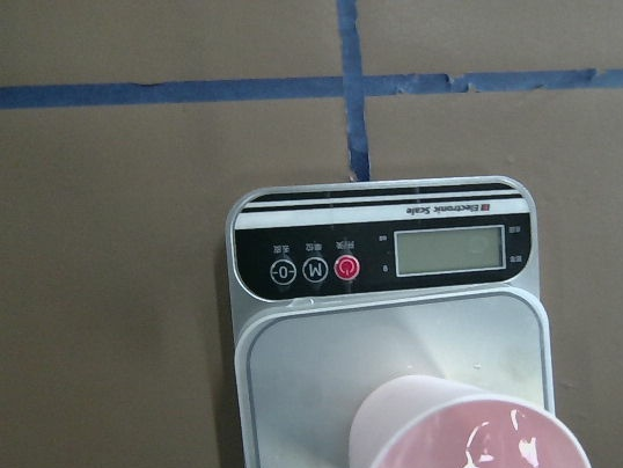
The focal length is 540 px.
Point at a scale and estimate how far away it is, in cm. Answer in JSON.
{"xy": [366, 284], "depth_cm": 25.2}
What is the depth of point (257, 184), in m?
0.26
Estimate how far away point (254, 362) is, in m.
0.23
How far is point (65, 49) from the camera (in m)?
0.24
